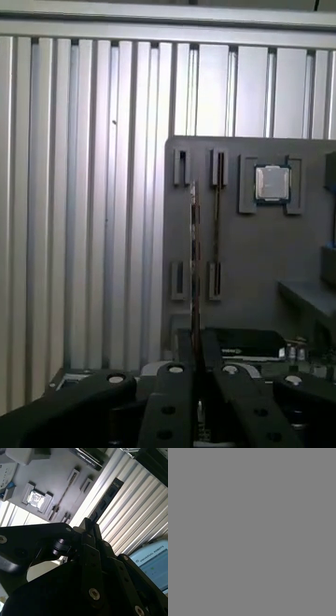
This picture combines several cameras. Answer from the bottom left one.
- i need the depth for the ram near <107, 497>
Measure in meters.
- 0.139 meters or so.
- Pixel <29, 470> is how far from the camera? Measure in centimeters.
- Its depth is about 31.4 centimeters.
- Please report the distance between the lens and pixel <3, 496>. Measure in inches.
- Its depth is about 12.1 inches.
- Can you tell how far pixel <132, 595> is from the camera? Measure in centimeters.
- Roughly 7.0 centimeters from the viewpoint.
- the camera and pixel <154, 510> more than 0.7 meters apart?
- no
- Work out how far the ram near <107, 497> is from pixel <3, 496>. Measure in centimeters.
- Best guess: 26.7 centimeters.
